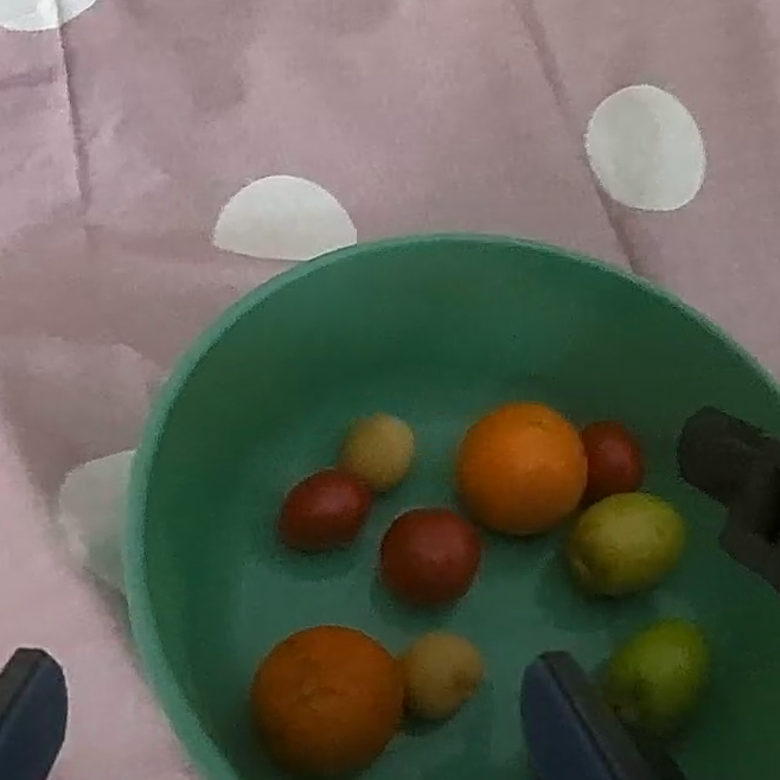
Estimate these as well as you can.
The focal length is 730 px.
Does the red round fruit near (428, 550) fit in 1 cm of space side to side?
nope
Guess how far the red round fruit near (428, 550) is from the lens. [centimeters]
It's 22 cm away.
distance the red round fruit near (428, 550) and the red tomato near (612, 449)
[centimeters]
Roughly 8 cm in a straight line.
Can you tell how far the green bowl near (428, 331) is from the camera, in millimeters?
Approximately 243 mm.
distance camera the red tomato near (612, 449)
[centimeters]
24 cm.
